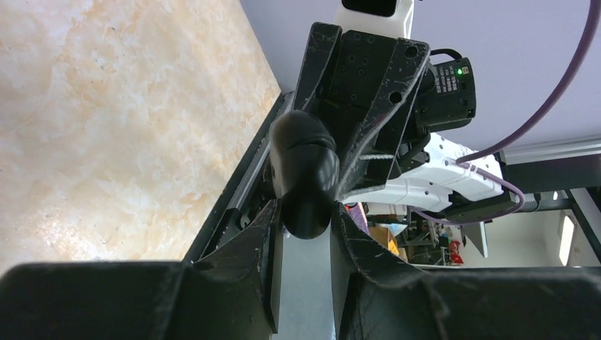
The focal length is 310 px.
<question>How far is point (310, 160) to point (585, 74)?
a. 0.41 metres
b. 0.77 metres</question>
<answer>b</answer>
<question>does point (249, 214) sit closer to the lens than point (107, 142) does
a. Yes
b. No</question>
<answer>b</answer>
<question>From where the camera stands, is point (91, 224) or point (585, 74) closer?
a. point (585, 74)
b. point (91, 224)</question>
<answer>b</answer>
